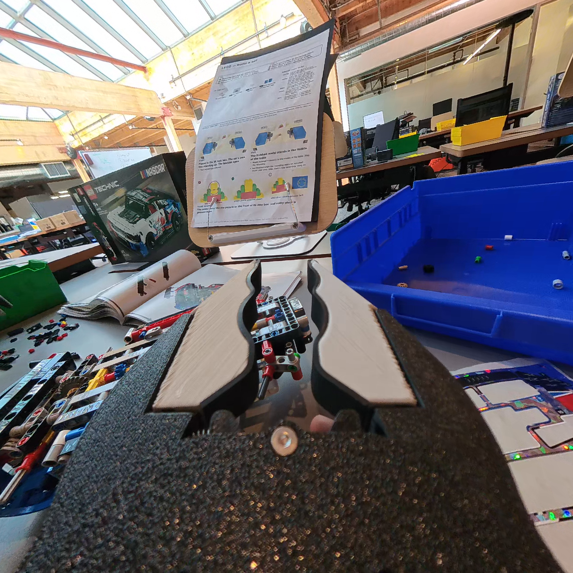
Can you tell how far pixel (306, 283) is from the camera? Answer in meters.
It's about 0.39m away.
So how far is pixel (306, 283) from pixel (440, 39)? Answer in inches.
My estimate is 287in.
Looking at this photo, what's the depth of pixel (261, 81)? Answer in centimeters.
I'd say 53cm.
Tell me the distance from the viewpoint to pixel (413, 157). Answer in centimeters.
Around 134cm.
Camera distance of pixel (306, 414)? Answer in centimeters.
The camera is 19cm from pixel (306, 414).
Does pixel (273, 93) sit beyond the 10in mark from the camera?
yes
